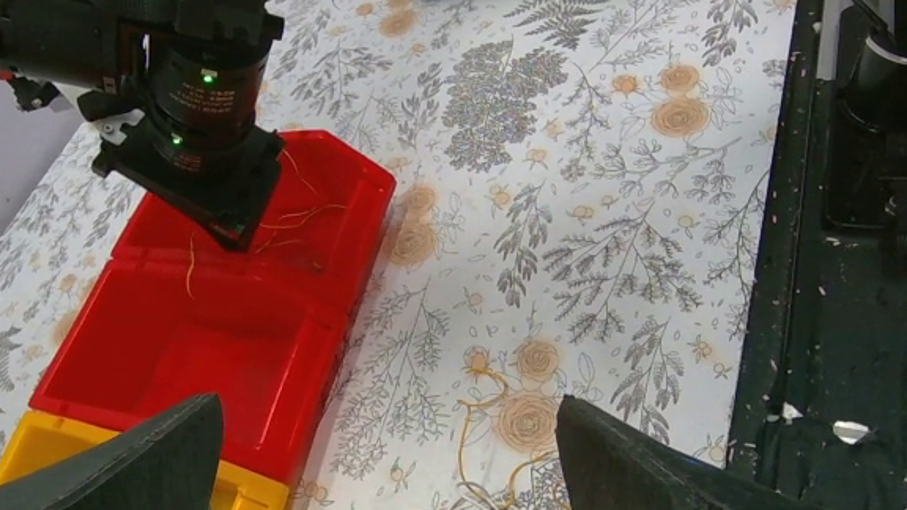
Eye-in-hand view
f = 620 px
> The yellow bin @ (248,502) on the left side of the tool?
yes
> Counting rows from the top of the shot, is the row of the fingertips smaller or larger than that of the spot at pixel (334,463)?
The row number is smaller for the fingertips.
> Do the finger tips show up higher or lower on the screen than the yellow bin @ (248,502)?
In the photo, the finger tips appear higher than the yellow bin @ (248,502).
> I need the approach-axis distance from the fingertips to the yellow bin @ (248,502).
Estimated 74 mm.
